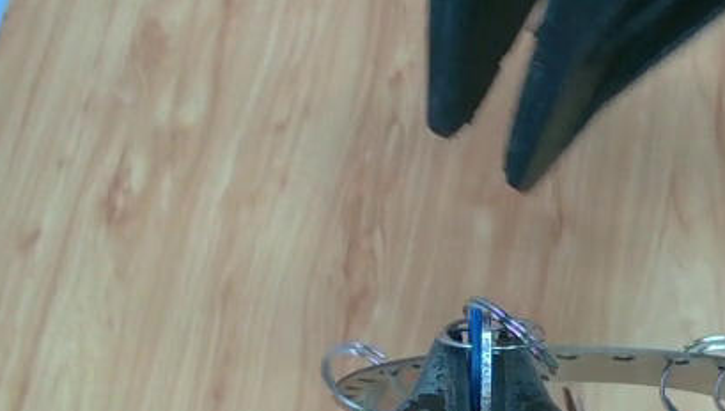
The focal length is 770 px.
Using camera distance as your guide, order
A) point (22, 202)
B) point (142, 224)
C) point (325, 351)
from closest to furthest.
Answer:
point (325, 351), point (142, 224), point (22, 202)

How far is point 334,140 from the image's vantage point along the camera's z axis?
510 millimetres

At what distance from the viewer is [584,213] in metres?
0.432

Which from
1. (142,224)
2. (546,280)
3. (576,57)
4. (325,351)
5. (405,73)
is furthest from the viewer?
(142,224)

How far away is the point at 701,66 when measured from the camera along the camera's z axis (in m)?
0.432

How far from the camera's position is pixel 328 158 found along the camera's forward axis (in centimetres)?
50.7

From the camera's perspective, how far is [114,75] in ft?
1.954

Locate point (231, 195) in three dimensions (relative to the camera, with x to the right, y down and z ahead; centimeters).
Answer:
(-8.3, -0.5, 52.6)

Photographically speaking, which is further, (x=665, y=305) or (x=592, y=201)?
(x=592, y=201)

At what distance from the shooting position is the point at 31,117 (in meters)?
0.613

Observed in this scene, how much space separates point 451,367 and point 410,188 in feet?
1.174

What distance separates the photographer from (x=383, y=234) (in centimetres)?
47.5

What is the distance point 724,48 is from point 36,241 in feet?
1.553

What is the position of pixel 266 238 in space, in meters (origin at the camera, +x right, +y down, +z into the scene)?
(-0.059, 0.022, 0.506)

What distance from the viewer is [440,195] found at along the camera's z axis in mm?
469

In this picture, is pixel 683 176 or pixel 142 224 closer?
pixel 683 176

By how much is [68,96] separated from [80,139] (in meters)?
0.038

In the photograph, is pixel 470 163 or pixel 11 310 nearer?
pixel 470 163

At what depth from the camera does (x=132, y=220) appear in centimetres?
54.9

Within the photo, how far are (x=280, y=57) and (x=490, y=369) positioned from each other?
0.449 metres

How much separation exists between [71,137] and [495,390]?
53.5 centimetres

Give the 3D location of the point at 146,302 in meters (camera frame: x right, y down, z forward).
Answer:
(-0.138, 0.064, 0.524)
